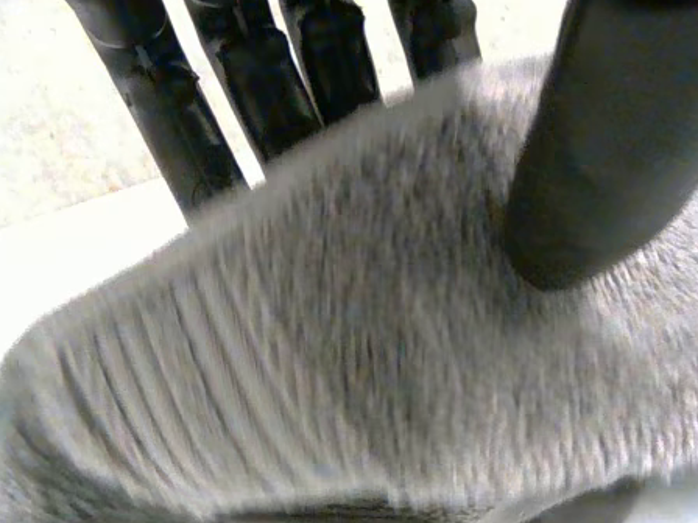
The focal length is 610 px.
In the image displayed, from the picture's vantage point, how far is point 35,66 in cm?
53.4

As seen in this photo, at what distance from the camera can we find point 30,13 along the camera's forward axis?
1.699ft

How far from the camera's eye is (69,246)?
1.767ft

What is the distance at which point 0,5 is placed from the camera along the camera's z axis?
0.51 meters

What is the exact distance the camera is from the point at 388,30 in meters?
0.62

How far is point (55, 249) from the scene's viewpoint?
541 mm

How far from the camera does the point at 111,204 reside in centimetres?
58.3

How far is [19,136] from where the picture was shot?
1.815 ft

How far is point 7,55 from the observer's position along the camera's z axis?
1.721 feet

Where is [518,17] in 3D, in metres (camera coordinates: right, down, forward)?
(0.191, -0.276, 0.668)
